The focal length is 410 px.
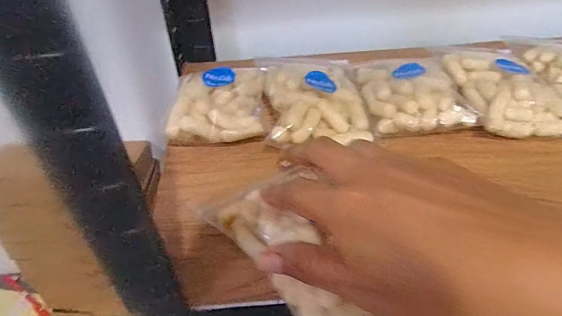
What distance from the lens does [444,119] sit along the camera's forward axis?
32.4 cm

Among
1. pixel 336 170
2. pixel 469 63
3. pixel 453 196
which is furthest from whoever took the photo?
pixel 469 63

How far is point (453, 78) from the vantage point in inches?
14.75

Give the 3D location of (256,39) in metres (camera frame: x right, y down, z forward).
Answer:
(-0.030, -0.145, 0.502)

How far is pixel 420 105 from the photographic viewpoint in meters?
0.33

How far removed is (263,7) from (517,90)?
298 mm

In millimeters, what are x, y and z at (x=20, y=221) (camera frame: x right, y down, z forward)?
(-347, 84, 544)

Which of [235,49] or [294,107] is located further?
[235,49]

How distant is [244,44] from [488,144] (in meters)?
0.29

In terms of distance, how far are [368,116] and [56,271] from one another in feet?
1.80

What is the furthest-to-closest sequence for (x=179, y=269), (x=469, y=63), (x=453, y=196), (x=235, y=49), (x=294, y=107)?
(x=235, y=49), (x=469, y=63), (x=294, y=107), (x=179, y=269), (x=453, y=196)

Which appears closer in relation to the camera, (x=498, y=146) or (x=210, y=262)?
(x=210, y=262)

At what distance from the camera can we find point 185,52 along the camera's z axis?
16.84 inches

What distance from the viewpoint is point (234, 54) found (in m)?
0.49

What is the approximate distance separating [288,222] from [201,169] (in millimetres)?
110

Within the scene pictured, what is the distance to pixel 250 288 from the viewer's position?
249mm

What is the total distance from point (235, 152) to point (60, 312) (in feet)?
1.70

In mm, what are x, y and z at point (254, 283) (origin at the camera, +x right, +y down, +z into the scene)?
(-16, 77, 250)

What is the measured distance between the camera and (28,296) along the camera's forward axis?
69.9 cm

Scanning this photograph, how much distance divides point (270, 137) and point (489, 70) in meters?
0.21

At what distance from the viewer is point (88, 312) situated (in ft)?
2.22

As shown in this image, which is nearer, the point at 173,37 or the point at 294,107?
the point at 294,107

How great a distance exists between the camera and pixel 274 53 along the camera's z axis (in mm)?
533
